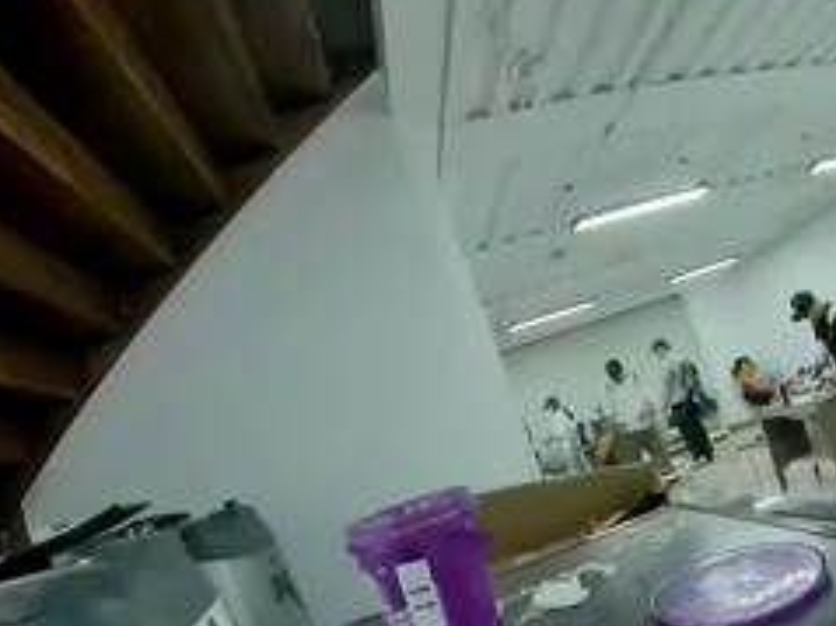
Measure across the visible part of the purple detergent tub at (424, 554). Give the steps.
Actual span ≈ 13.0 cm
Opposite edges: (378, 597), (487, 561)
Span in the image = √((487 - 378)² + (597 - 561)²) = 115 px
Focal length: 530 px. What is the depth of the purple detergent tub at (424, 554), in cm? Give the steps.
Depth = focal length · actual span / span in the image = 530 · 13.0 / 115 = 59.9 cm
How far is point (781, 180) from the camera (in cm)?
389.9
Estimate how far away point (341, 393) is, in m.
1.717
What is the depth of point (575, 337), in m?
4.421
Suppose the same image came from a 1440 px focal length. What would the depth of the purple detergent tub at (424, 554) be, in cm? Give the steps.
Depth = focal length · actual span / span in the image = 1440 · 13.0 / 115 = 162.8 cm
